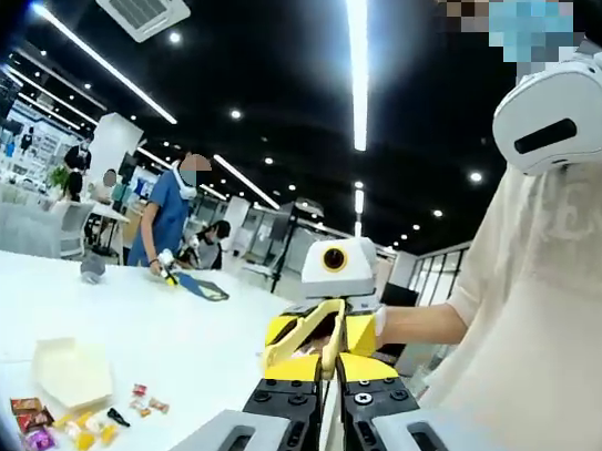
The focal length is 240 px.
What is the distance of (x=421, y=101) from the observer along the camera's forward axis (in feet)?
6.472

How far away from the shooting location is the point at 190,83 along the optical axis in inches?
109.19

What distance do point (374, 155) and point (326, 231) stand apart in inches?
110.30

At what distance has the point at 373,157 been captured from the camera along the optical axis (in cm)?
333.2

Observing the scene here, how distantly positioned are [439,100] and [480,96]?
0.451m

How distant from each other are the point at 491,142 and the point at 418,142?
0.963m

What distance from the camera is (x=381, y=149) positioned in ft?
9.993

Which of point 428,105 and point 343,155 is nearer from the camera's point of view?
point 428,105

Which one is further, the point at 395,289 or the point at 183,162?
the point at 395,289

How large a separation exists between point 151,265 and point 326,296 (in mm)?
1154

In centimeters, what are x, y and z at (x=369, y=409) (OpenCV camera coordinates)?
(2.0, 5.6, 5.3)

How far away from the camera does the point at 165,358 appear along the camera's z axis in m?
0.489

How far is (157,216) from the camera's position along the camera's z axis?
1.270 metres

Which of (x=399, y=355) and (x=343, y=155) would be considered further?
(x=343, y=155)

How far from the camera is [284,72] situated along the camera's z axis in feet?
7.459

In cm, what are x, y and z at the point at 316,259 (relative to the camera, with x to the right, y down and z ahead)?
(1.7, 3.7, 25.4)

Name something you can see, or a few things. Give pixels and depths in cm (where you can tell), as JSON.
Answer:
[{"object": "wrapped snacks", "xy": [82, 421]}, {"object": "white counter", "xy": [185, 336], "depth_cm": 66.5}, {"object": "pale hexagonal container", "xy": [72, 371]}]

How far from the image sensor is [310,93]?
251.0 cm
